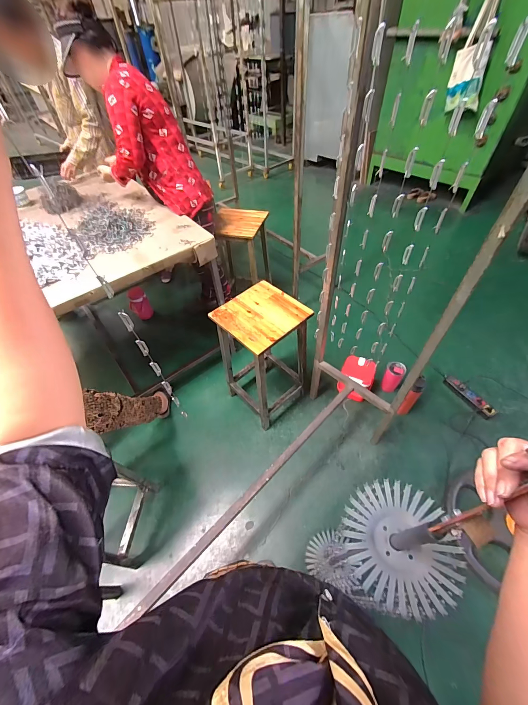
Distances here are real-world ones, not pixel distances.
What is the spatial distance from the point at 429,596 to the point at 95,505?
54.5cm

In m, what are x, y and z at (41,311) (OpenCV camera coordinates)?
(-0.193, -0.035, 0.248)

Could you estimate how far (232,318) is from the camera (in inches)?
44.13

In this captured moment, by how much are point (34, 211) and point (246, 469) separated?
1.690m

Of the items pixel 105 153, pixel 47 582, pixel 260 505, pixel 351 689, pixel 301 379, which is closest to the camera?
pixel 47 582

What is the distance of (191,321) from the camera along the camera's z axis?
2.064m

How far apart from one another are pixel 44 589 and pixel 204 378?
158.1cm

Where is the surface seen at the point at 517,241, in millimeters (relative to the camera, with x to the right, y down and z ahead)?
(1857, -813, 2104)

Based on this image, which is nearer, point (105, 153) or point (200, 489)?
point (200, 489)

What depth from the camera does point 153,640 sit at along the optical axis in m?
0.185

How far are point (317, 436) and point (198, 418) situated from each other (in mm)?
635

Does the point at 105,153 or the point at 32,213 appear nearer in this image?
the point at 32,213

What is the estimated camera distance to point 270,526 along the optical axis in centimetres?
123.3

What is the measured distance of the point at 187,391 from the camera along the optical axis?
5.425 ft

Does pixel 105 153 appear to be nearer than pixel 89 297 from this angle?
No

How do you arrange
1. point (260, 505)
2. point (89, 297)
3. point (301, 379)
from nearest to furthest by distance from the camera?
point (89, 297) < point (260, 505) < point (301, 379)

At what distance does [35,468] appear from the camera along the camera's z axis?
22.0cm

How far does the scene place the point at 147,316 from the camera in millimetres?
2066

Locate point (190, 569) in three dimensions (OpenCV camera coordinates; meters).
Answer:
(-0.295, 0.874, 1.155)

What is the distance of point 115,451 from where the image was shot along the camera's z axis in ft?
4.650

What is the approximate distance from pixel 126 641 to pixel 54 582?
0.192 feet

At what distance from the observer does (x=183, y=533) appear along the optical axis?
1.231 meters

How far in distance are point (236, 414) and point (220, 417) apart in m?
0.089
